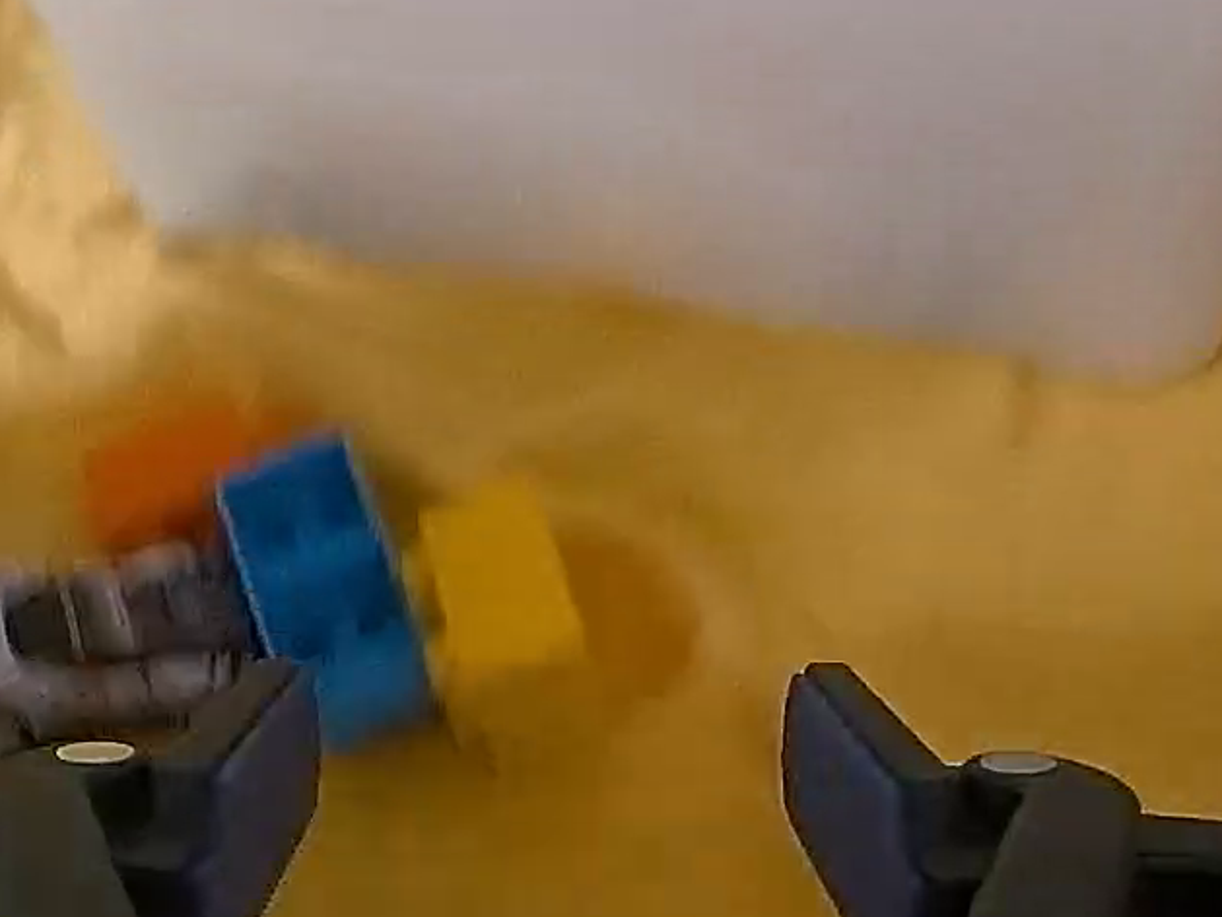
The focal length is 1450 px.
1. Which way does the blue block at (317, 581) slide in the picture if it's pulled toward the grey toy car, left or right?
left
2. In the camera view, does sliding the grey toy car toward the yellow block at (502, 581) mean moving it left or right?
right
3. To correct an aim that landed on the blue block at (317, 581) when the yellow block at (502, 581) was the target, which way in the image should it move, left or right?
right
